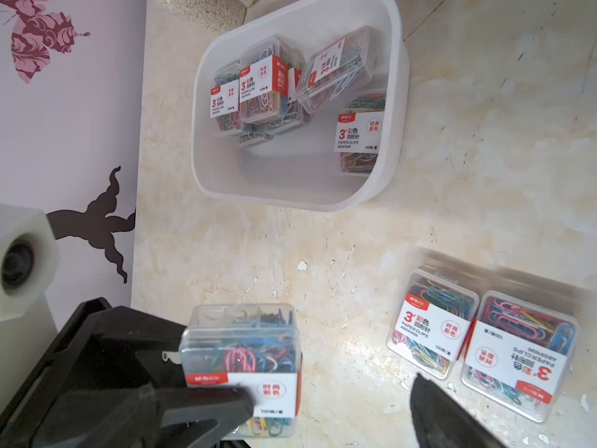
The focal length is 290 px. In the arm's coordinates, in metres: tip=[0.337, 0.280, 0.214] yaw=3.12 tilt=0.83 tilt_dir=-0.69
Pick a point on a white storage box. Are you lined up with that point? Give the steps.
White storage box: at (284, 170)
Where the gripper would land, going straight down: (431, 307)
Gap right in the image ≈ -0.165 m
Gap up in the image ≈ 0.124 m
Image right, in the arm's axes = (cos(yaw), sin(yaw)) = (cos(3.12), sin(3.12)) = (-1.000, 0.022)
Image up, in the arm's axes = (-sin(yaw), cos(yaw)) = (-0.022, -1.000)
Move = gap right * image right + gap up * image up = -0.165 * (-1.000, 0.022) + 0.124 * (-0.022, -1.000) = (0.162, -0.128) m
Target = tip + move = (0.337, 0.280) + (0.162, -0.128) = (0.499, 0.152) m
Length of the move = sqrt(0.162^2 + (-0.128)^2) = 0.206 m
Lined up (within 0.02 m)? 0.206 >= 0.02, so no
